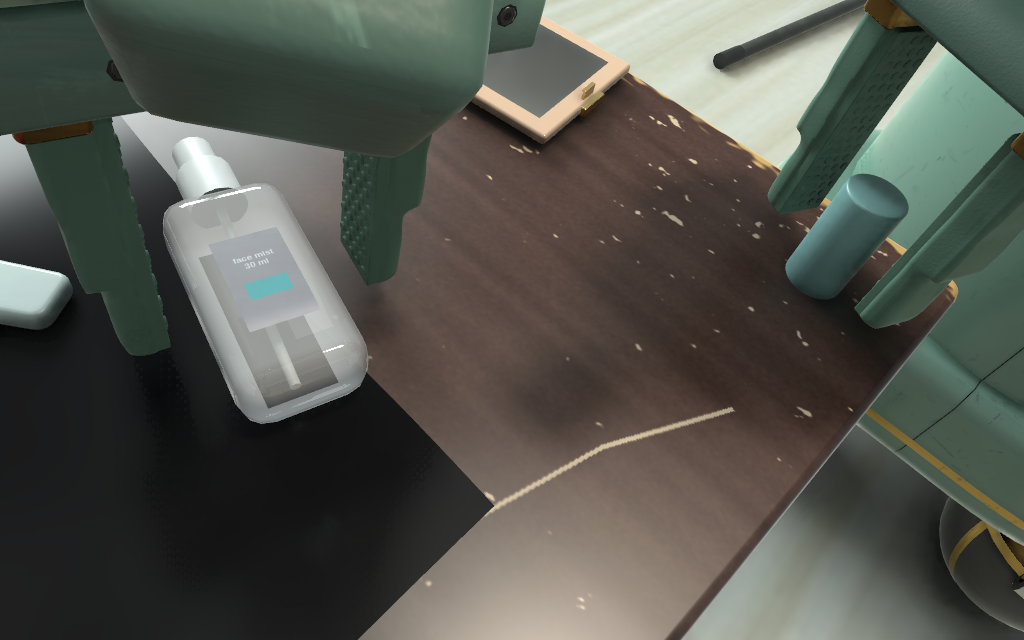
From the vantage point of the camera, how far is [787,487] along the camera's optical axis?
0.704 feet

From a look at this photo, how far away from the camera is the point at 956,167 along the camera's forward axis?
1.704 ft

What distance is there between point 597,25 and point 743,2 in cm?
35.0

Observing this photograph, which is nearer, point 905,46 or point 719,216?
point 905,46

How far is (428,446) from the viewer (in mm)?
200

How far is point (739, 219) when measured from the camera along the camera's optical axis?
0.930 feet

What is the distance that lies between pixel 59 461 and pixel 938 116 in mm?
593

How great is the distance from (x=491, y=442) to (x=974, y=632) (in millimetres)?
722

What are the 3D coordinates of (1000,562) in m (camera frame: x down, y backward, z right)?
(0.211, -0.636, 0.426)

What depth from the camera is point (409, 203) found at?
196 mm

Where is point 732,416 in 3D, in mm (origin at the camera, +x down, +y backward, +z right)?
(30, -226, 68)

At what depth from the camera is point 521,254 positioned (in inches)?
9.85

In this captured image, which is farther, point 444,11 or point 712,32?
point 712,32

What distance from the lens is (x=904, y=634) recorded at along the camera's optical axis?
2.255 feet

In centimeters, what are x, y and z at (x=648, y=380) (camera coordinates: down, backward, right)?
(1.9, -22.8, 4.3)

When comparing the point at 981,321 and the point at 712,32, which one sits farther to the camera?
the point at 712,32

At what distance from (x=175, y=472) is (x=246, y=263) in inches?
2.24

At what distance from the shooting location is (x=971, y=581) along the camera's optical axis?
0.665 m

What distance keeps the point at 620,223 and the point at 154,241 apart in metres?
0.157

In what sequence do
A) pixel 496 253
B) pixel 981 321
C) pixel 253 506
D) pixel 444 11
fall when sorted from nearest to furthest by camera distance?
1. pixel 444 11
2. pixel 253 506
3. pixel 496 253
4. pixel 981 321

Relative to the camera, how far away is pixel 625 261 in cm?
25.8

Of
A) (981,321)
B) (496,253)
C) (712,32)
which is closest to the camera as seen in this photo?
(496,253)

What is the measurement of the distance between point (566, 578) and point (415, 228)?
0.124 m
